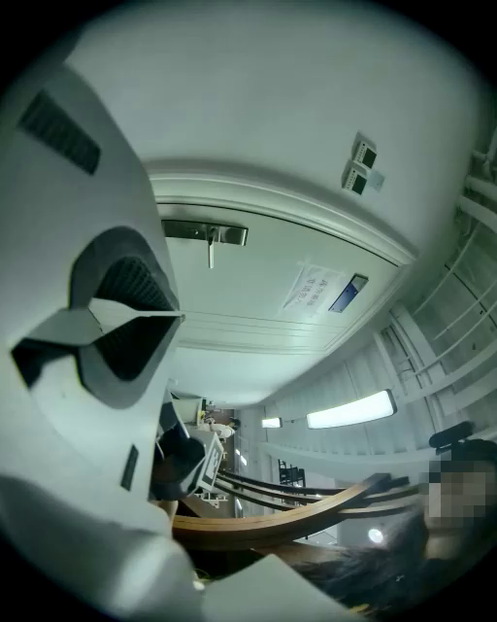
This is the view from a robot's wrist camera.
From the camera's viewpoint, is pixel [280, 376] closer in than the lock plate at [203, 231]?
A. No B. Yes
A
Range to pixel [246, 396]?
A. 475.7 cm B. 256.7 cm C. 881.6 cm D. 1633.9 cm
B
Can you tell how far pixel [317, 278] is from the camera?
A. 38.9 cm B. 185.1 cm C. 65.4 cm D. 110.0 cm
C
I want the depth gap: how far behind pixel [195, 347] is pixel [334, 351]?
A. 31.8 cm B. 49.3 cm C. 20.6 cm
C
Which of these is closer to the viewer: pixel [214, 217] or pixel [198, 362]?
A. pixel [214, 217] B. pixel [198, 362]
A
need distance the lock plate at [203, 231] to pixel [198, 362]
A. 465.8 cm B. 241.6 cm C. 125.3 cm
C
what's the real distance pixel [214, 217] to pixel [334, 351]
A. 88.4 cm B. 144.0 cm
B
